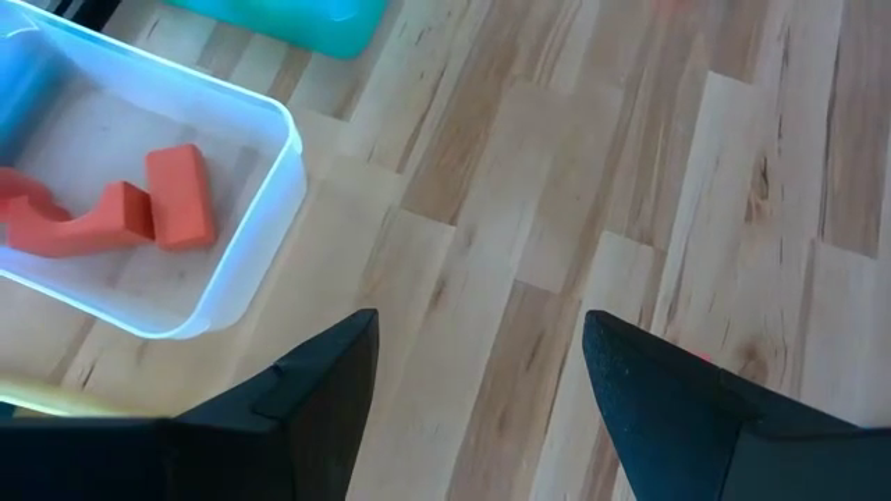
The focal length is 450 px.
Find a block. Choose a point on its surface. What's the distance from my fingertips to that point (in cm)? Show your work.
Where the fingertips would meet: at (490, 333), depth ≈ 11.0 cm
Block: at (174, 164), depth ≈ 26.2 cm
Ahead = object depth − fingertip depth = 26.2 − 11.0 = 15.2 cm
Right of the fingertips ≈ -17.1 cm
Down from the fingertips ≈ -7.2 cm
Straight-line distance = √(ahead² + right² + down²) = √(15.2² + (-17.1)² + (-7.2)²) = 24.0 cm
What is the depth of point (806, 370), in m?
0.266
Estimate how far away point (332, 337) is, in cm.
8.7
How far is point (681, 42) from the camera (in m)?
0.323
